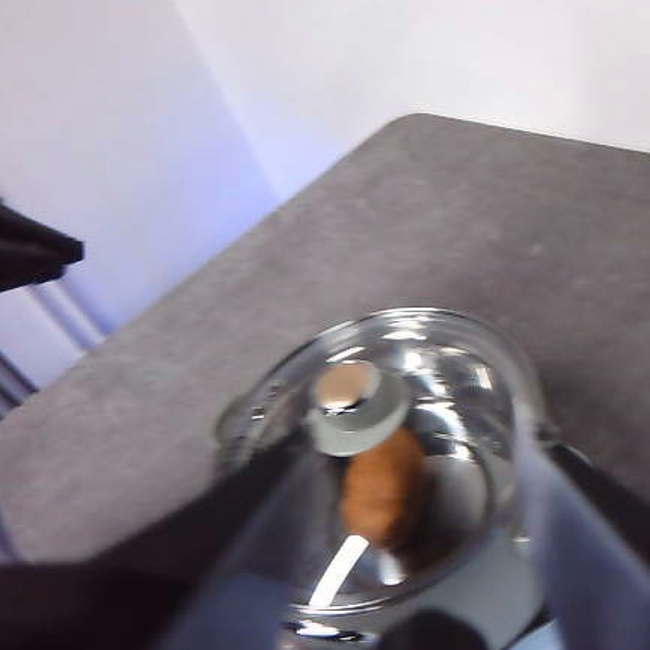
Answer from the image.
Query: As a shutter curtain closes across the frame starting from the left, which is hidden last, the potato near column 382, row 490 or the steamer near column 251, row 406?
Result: the potato
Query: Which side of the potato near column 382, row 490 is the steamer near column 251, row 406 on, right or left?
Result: left
